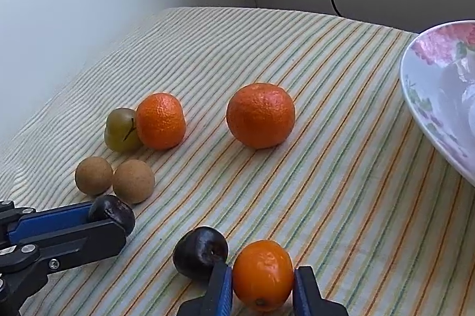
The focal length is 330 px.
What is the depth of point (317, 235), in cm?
14.7
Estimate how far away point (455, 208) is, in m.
0.14
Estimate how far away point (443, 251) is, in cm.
12.6
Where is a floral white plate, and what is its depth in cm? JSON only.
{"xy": [448, 67], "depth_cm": 16.9}
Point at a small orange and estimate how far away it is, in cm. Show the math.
Location: (263, 270)
Edge pixels: (262, 240), (262, 311)
Apparent span = 311 − 240 = 71 px
Physical span ≈ 2.7 cm
Depth = focal length × physical span ÷ apparent span = 330 × 2.7 ÷ 71 = 12.5 cm
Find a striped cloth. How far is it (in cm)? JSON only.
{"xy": [454, 270], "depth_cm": 12.0}
